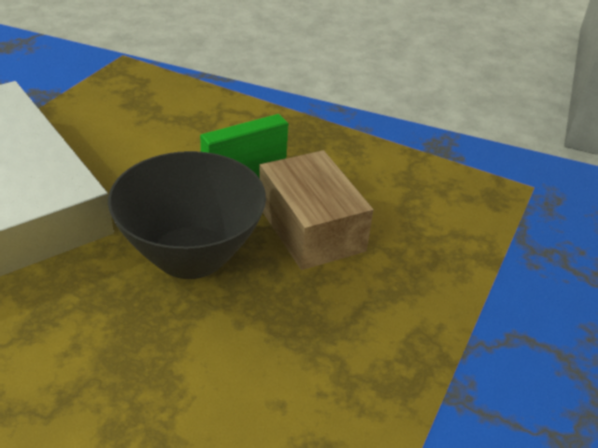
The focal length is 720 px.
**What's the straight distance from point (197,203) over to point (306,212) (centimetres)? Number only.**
6.7

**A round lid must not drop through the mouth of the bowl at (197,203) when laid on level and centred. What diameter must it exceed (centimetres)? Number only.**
7.9

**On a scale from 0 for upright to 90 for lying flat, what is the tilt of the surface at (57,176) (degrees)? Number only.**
90

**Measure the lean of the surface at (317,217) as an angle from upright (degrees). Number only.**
90

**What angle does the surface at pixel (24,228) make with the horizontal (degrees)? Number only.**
89

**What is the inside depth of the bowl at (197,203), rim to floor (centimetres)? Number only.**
3.9

